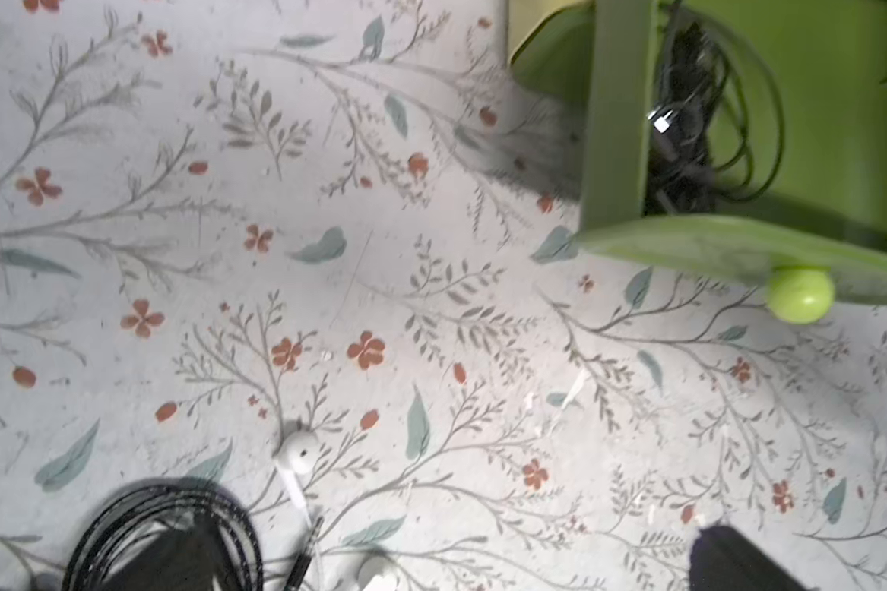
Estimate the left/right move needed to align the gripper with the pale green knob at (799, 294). right 14.2 cm
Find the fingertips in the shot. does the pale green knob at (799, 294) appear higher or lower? higher
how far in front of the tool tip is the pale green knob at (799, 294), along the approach 11.4 cm
